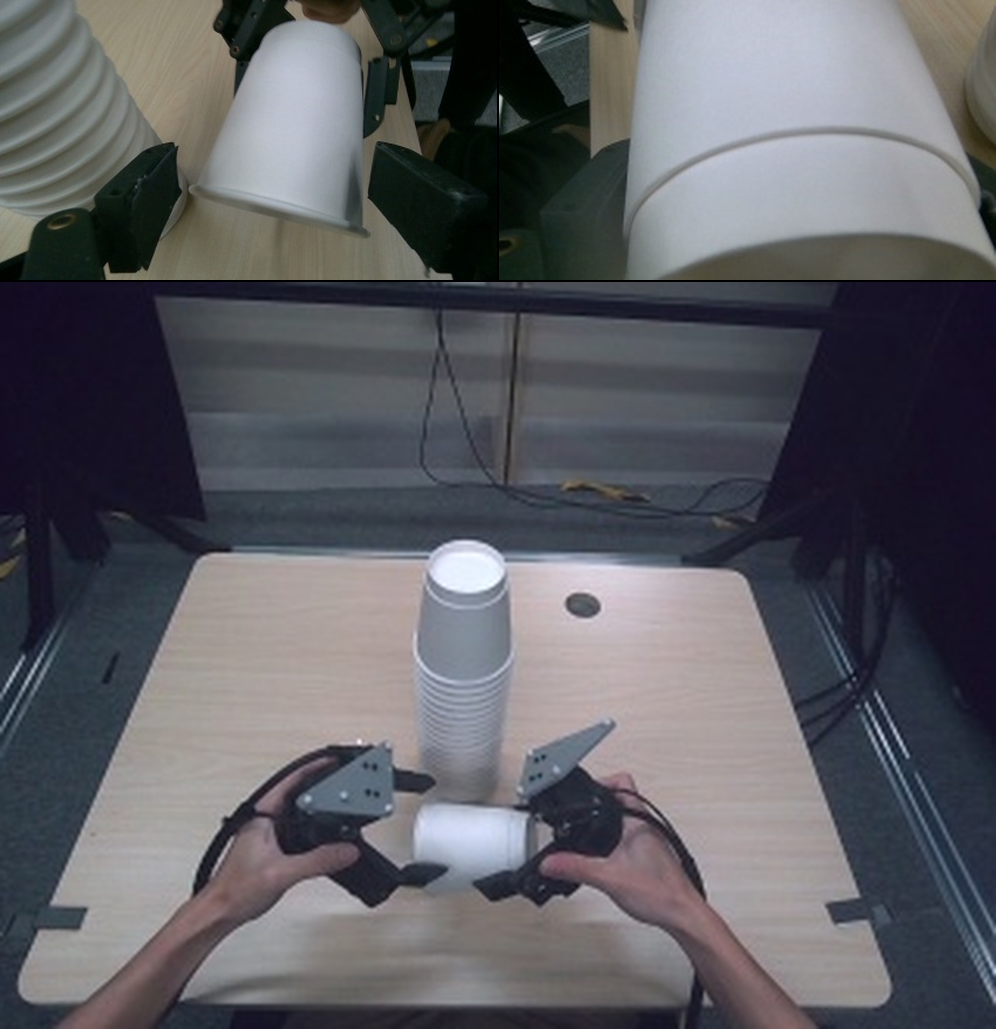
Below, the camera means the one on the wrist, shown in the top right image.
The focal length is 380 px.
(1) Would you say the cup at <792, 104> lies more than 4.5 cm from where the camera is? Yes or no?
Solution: Yes.
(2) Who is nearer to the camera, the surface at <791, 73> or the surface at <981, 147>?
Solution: surface at <791, 73>
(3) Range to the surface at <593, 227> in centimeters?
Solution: 6.3
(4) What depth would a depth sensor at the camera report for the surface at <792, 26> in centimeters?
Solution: 6.6
